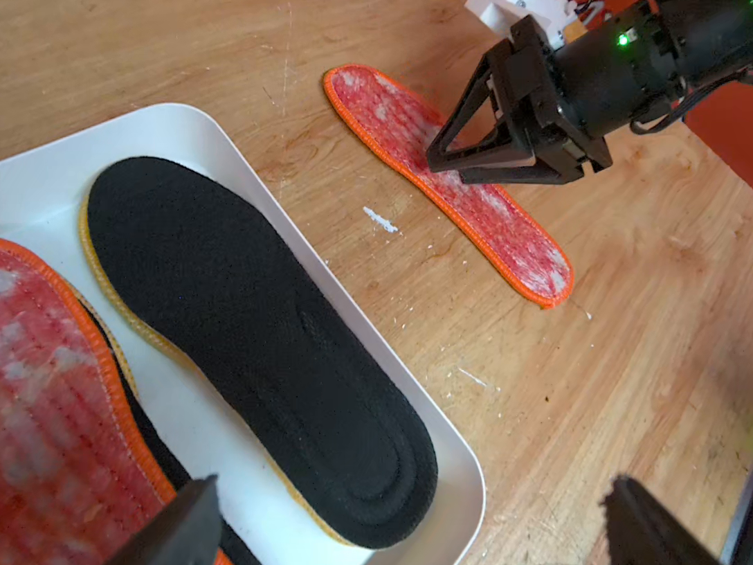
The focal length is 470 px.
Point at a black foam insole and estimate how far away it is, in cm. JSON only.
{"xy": [253, 338], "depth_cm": 23.5}
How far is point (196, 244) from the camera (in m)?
0.247
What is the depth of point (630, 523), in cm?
8.4
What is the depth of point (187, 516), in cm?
8.2
